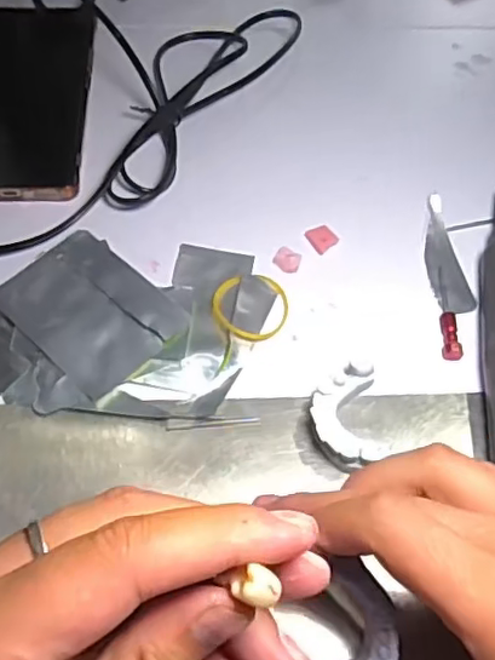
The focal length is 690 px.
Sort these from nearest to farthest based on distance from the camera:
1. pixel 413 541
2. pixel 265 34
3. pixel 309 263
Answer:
pixel 413 541
pixel 309 263
pixel 265 34

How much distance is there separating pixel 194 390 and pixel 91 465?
6.0 centimetres

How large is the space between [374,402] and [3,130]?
0.33 m

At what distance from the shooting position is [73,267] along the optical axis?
1.242 ft

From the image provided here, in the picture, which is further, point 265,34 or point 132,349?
point 265,34

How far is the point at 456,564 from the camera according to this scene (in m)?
0.21

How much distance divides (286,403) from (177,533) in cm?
17.8

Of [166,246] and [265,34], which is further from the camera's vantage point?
[265,34]

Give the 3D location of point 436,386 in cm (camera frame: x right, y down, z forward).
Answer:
(9.6, 2.9, 35.2)

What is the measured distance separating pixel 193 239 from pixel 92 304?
0.07 meters

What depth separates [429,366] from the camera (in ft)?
1.17

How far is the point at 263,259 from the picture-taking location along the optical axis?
389 millimetres

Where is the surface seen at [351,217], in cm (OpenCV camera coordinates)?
(6.2, -6.7, 41.1)

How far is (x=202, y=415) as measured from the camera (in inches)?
13.36

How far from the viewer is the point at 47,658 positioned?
0.16 m

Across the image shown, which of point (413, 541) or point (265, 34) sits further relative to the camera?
point (265, 34)

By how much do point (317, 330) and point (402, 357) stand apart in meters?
0.05

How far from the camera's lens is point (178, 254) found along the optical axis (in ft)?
1.28

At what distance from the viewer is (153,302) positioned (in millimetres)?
365

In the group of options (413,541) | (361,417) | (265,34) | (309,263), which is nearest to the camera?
(413,541)

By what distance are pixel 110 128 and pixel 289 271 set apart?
6.27 inches

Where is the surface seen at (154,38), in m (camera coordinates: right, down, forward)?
(-0.066, -0.208, 0.486)

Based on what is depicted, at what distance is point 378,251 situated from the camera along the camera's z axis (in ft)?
1.30
